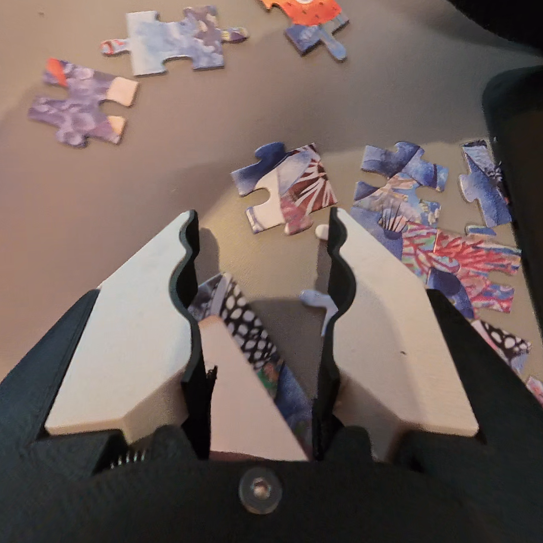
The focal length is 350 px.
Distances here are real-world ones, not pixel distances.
point-to-point distance point (91,34)–point (136,143):
63 millimetres
distance camera to point (175,409):
72 millimetres
d(point (167,399), point (284,187)):
131 millimetres
depth of point (284,187):
177 millimetres
range to point (232,118):
176 millimetres
point (91,34) or point (167,399) farther away:
Point (91,34)
range to point (136,143):
172 millimetres
distance from camera to point (385,2):
184 millimetres
